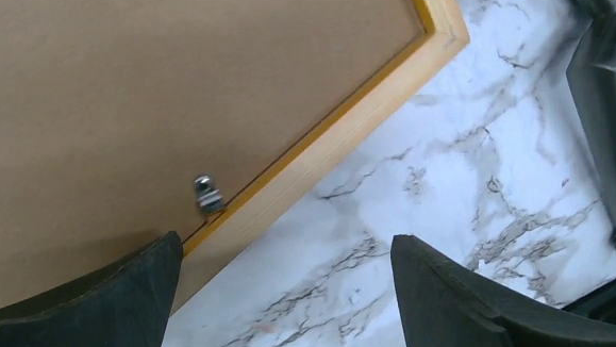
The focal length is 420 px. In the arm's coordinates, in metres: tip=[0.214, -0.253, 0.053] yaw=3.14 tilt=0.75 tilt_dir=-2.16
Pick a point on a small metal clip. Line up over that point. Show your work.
Small metal clip: pixel (209, 196)
Spot straight below the gripper: (262, 224)
Gap right in the image ≈ -0.021 m
Gap up in the image ≈ 0.014 m
Image right, in the arm's axes = (cos(yaw), sin(yaw)) = (cos(3.14), sin(3.14)) = (-1.000, 0.002)
Image up, in the arm's axes = (-sin(yaw), cos(yaw)) = (-0.002, -1.000)
Move = gap right · image right + gap up · image up = -0.021 · (-1.000, 0.002) + 0.014 · (-0.002, -1.000) = (0.021, -0.014) m
Target = tip + move = (0.214, -0.253) + (0.021, -0.014) = (0.235, -0.267) m
Distance to move = √(0.021² + (-0.014)²) = 0.025 m
Lined up before moving (within 0.02 m)? 0.025 ≥ 0.02, so no
